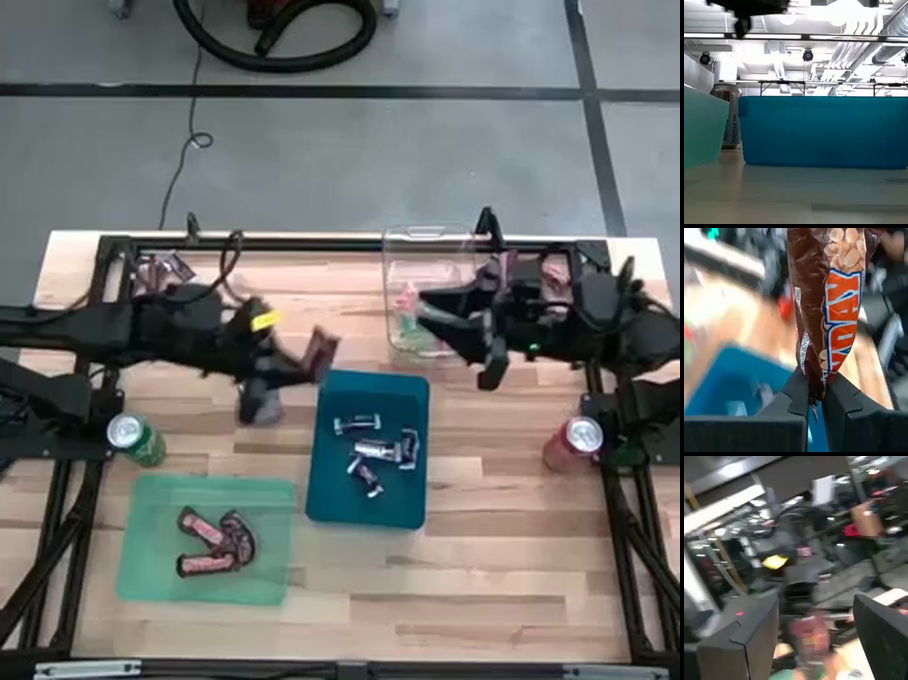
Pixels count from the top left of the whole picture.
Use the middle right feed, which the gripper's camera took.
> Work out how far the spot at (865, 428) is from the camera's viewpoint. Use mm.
About 46 mm.
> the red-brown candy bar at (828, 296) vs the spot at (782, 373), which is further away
The spot at (782, 373).
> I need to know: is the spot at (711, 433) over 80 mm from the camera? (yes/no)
No.
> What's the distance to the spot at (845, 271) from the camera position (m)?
About 0.069 m.
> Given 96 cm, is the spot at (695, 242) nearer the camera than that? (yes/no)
Yes.
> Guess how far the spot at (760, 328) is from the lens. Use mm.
About 518 mm.
